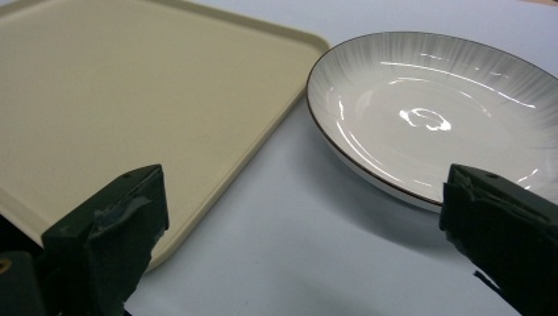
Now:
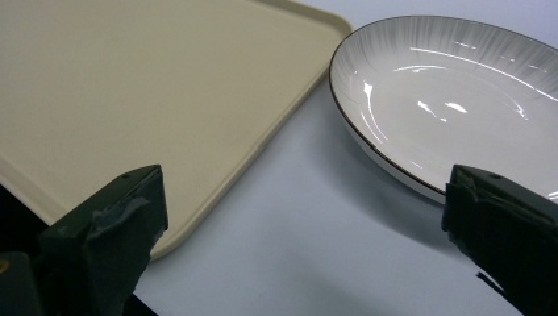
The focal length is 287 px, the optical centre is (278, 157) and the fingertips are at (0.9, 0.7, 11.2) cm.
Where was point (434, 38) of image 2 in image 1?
[407, 52]
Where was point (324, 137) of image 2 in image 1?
[305, 150]
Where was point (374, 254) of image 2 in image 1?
[362, 261]
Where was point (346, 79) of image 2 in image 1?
[324, 95]
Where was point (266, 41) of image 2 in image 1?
[248, 62]
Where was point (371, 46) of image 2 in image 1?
[347, 62]
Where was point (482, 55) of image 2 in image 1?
[452, 66]
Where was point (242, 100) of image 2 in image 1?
[226, 119]
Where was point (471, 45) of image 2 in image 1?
[441, 57]
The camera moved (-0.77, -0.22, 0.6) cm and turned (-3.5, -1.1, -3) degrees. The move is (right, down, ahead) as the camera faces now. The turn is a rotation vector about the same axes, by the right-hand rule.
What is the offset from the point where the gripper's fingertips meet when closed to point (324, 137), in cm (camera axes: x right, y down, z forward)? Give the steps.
In image 1: (305, 150)
Lens distortion: small
Without the rotation = (305, 150) rotated by (3.5, 1.1, 3) degrees = (311, 134)
Disparity in x = 311 - 324 = -13 px
Pixels from centre = 311 - 278 = 33 px
Depth = (focal length * move right - pixels from centre * move ahead) / disparity = (287 * (-0.77) - 33 * 0.6) / (-13) = (-220.99 - 19.8) / (-13) = -240.79 / (-13) = 18.5 cm
Right of the camera = (x - centre x) * depth / focal length = (324 - 278) * 18.5 / 287 = 3.0 cm
Down from the camera = (y - centre y) * depth / focal length = (137 - 157) * 18.5 / 287 = -1.3 cm
Offset = (right, down, depth) - fingertips = (3.0, -1.3, 18.5) - (0.9, 0.7, 11.2) = (2.1, -2.0, 7.3) cm
If I closed now, would that point be between the fingertips? no
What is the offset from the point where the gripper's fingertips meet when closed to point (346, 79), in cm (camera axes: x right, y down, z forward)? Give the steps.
In image 1: (324, 95)
Lens distortion: small
Without the rotation = (324, 95) rotated by (3.5, 1.1, 3) degrees = (334, 79)
Disparity in x = 334 - 346 = -12 px
Pixels from centre = 334 - 278 = 56 px
Depth = (focal length * move right - pixels from centre * move ahead) / disparity = (287 * (-0.77) - 56 * 0.6) / (-12) = (-220.99 - 33.6) / (-12) = -254.59 / (-12) = 21.2 cm
Right of the camera = (x - centre x) * depth / focal length = (346 - 278) * 21.2 / 287 = 5.0 cm
Down from the camera = (y - centre y) * depth / focal length = (79 - 157) * 21.2 / 287 = -5.8 cm
Offset = (right, down, depth) - fingertips = (5.0, -5.8, 21.2) - (0.9, 0.7, 11.2) = (4.1, -6.5, 10.0) cm
If I closed now, would that point be between the fingertips? no
